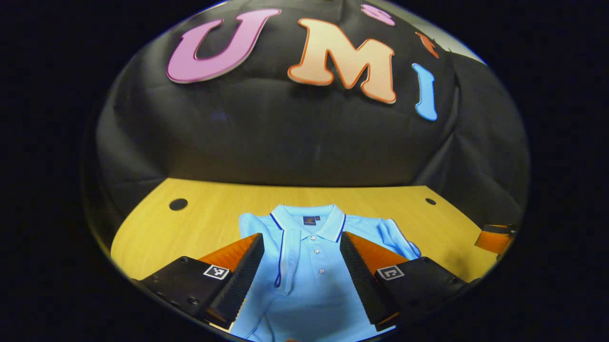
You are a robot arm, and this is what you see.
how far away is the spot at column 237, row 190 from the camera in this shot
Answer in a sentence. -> The spot at column 237, row 190 lies at roughly 0.374 m from the camera.
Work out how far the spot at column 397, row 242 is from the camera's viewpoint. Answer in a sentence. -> The distance between the lens and the spot at column 397, row 242 is 0.216 m.
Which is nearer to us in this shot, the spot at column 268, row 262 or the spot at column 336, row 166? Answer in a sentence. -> Checking the spot at column 268, row 262 against the spot at column 336, row 166, the one with less depth is the spot at column 268, row 262.
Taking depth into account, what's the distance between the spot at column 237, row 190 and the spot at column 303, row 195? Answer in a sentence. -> Measured point to point, the spot at column 237, row 190 and the spot at column 303, row 195 are 0.177 m apart.
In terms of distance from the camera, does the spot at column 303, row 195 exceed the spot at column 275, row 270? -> yep
